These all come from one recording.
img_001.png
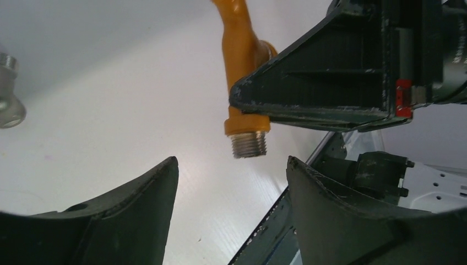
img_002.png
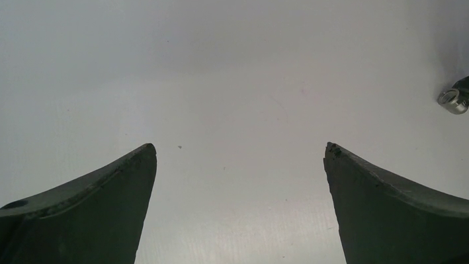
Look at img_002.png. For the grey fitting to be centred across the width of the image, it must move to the left.
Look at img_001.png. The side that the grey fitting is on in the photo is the left.
